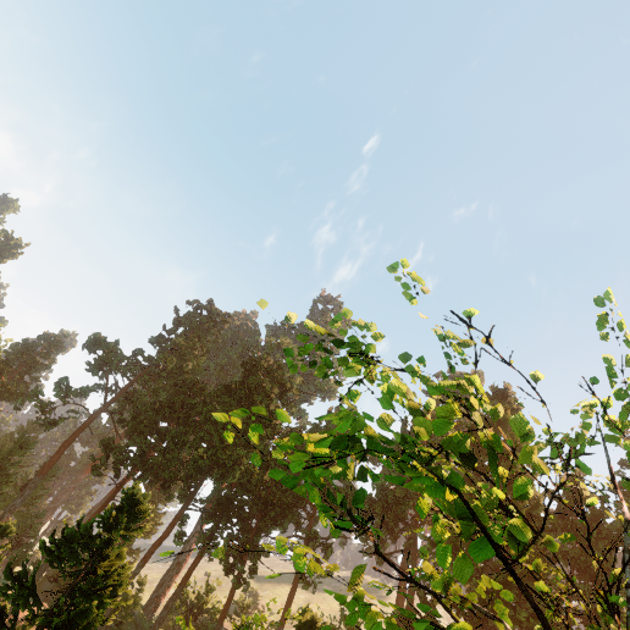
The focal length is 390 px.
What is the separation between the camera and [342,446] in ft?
15.2

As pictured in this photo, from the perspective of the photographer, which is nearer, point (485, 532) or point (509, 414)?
point (485, 532)

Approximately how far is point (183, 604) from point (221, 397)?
22799 millimetres

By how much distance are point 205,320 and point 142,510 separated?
36.9 metres

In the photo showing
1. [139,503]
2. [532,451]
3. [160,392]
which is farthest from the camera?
[160,392]

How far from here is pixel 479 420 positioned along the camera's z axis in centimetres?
478

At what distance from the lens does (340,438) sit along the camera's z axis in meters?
4.62

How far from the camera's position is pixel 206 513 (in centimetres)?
3617

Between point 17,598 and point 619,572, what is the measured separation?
57.8ft

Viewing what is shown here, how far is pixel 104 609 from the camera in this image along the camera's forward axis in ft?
48.1

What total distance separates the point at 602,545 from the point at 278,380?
32.6 meters

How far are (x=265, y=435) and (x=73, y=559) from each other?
24492 mm

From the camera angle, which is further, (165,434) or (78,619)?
(165,434)

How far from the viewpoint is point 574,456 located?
869 cm

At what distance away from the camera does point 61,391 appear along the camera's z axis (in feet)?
138

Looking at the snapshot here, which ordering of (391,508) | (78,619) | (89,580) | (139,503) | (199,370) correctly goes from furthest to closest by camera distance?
1. (199,370)
2. (391,508)
3. (139,503)
4. (89,580)
5. (78,619)

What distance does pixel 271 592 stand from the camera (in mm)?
68634

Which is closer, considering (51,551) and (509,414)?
(51,551)

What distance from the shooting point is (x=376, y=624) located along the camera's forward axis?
548 centimetres

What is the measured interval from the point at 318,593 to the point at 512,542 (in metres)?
85.1

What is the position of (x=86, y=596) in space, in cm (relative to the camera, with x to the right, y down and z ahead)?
(-857, 1062, 1487)

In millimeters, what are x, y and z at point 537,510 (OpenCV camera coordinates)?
(18629, 16450, 31845)

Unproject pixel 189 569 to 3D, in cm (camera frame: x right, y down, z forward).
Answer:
(-1116, 2294, 3520)
